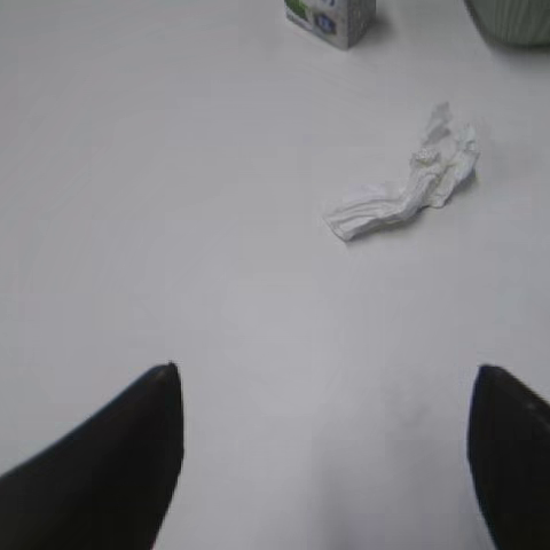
The milk carton seen at (340, 22): how far in front of the fingers, along the direction the hand points?
(A) 33.6 centimeters (B) 64.4 centimeters (C) 235.7 centimeters (D) 123.2 centimeters

(A)

lateral delta fingertips to the paper seen at (442, 163)
(A) left: 8.1 centimeters (B) right: 8.1 centimeters

(B)

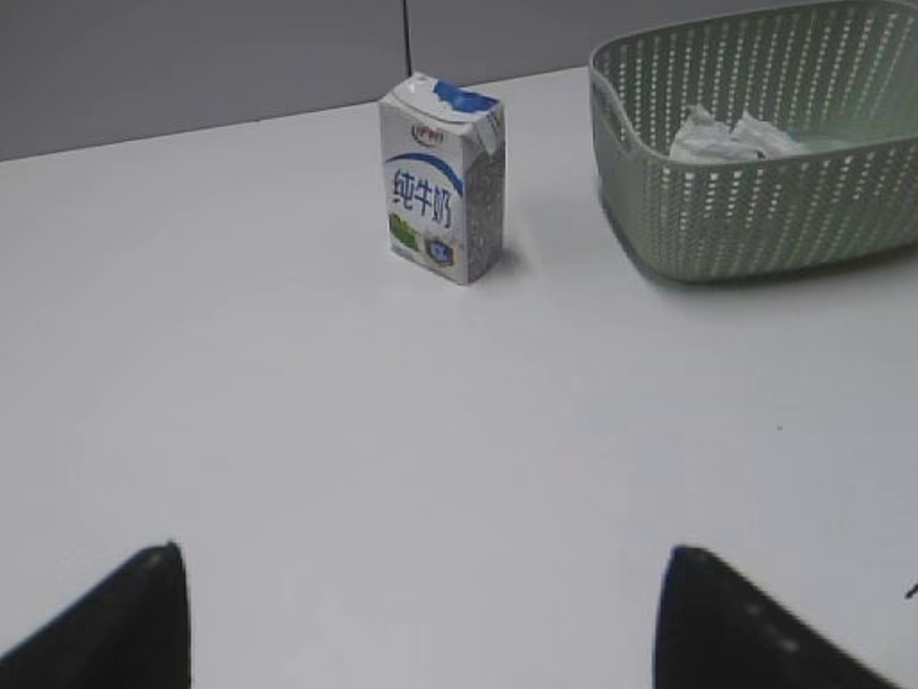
The milk carton seen at (442, 129): how far in front of the fingers, along the direction the hand points?
(A) 37.5 centimeters (B) 22.3 centimeters

(A)

lateral delta fingertips to the milk carton seen at (442, 129)
Use centimetres.

right: 1.7 centimeters

